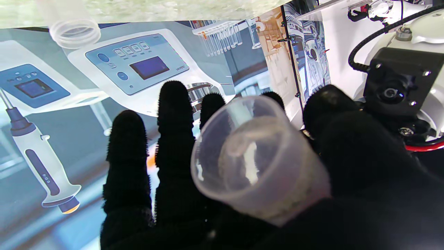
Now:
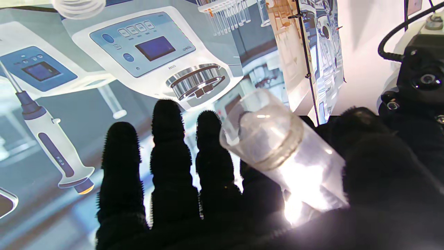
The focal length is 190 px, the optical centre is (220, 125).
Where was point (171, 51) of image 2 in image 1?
[164, 71]
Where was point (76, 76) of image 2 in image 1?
[69, 93]
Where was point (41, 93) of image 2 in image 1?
[32, 110]
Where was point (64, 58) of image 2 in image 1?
[58, 76]
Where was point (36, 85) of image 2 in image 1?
[27, 102]
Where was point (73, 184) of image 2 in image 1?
[58, 203]
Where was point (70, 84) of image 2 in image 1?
[62, 101]
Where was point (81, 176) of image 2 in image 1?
[66, 195]
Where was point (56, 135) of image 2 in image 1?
[44, 152]
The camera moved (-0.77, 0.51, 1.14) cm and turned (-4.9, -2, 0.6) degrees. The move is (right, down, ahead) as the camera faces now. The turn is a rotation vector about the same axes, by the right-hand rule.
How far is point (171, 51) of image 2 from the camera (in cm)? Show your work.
Match in image 1: (164, 71)
Lens distortion: small
With the camera's turn undone = (164, 71) rotated by (4.9, 2, -0.6) degrees = (169, 54)
Disparity in y = 54 − 51 = 3 px, too small to triangulate
Estimated depth ≈ 71.0 cm
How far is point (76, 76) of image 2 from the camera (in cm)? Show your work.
Match in image 1: (69, 93)
Lens distortion: small
With the camera's turn undone = (69, 93) rotated by (4.9, 2, -0.6) degrees = (77, 79)
Disparity in y = 79 − 76 = 3 px, too small to triangulate
Estimated depth ≈ 48.5 cm
